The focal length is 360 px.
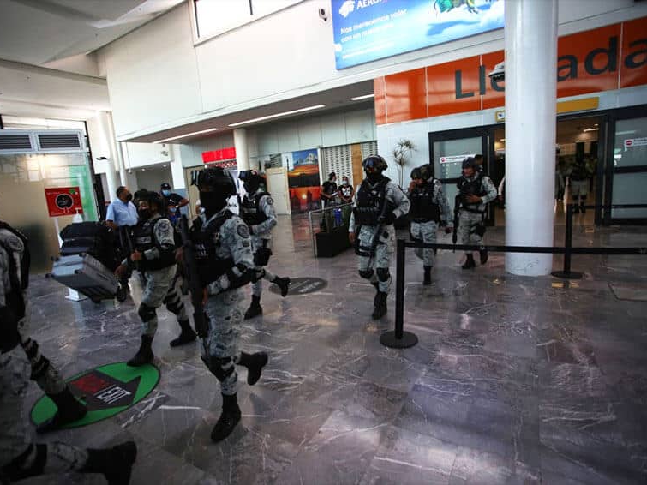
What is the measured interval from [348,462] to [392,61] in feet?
31.9

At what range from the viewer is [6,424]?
163 cm

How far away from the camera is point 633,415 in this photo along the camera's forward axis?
7.92 feet

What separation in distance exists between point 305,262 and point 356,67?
20.0 feet

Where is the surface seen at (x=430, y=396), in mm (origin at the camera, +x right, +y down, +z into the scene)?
(807, 1165, 2724)

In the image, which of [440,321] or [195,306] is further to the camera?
[440,321]

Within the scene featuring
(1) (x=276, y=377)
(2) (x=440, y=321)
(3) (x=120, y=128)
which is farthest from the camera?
(3) (x=120, y=128)

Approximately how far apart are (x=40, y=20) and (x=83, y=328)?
33.5ft

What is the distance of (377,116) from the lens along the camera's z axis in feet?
32.9

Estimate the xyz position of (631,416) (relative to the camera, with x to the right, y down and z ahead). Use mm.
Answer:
(2020, 1142, 2408)

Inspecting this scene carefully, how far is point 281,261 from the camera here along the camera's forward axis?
766cm

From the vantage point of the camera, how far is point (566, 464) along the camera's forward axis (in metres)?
2.04

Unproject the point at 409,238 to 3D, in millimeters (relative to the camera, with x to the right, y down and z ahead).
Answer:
(1950, -88, 8222)

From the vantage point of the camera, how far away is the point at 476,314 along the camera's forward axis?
165 inches

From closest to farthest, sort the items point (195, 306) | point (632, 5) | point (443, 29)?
1. point (195, 306)
2. point (632, 5)
3. point (443, 29)

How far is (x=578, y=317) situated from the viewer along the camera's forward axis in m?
3.92

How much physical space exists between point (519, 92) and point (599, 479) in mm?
4822

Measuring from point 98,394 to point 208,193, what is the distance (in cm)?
216

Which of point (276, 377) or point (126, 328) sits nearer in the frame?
point (276, 377)

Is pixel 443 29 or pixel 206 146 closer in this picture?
pixel 443 29

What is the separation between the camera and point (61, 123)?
77.7 ft

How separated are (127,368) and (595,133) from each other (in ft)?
74.7

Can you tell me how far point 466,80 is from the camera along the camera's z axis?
341 inches
